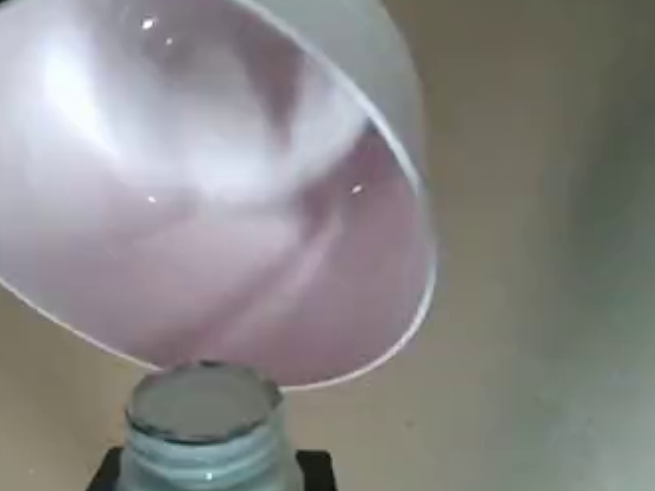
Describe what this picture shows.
A shiny, pale bowl with a pinkish inside is tipped on its side above a plain tan and grey surface, with a pale, ribbed gripper tip at the bottom edge touching or close to its rim.
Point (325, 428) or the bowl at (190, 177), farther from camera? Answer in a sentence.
Between point (325, 428) and the bowl at (190, 177), the one lying at greater depth is point (325, 428).
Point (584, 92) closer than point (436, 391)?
Yes
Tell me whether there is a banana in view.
No, there isn't.
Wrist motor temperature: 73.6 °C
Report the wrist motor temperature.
The wrist motor temperature is 73.6 °C.
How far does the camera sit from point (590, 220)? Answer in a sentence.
In camera coordinates, point (590, 220) has a depth of 0.353 m.
